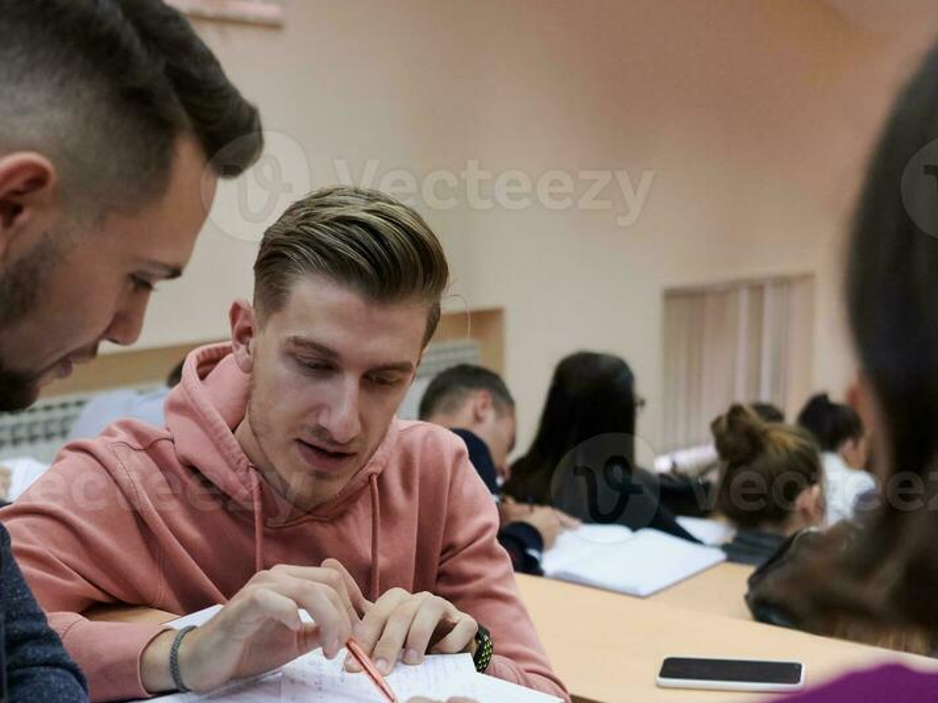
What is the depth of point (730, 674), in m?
1.601
